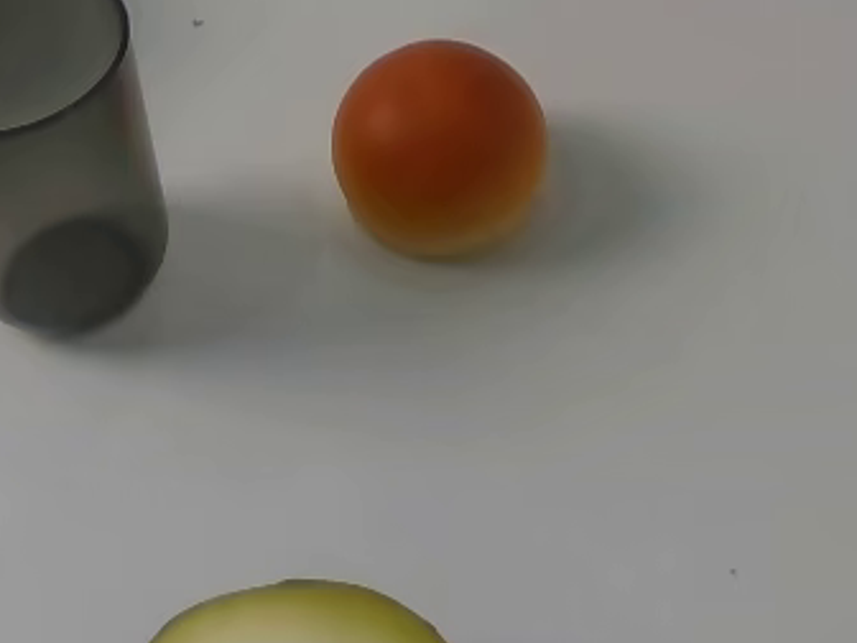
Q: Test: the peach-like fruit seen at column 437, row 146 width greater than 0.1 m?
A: no
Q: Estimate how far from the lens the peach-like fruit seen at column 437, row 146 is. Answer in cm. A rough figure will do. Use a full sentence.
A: Along the camera's viewing axis, the peach-like fruit seen at column 437, row 146 is 44 cm out.
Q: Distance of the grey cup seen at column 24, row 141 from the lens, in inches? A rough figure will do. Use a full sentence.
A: In this image, the depth of the grey cup seen at column 24, row 141 is roughly 15 in.
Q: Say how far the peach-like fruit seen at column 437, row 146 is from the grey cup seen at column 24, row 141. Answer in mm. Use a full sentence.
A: The straight-line distance between the peach-like fruit seen at column 437, row 146 and the grey cup seen at column 24, row 141 is 117 mm.
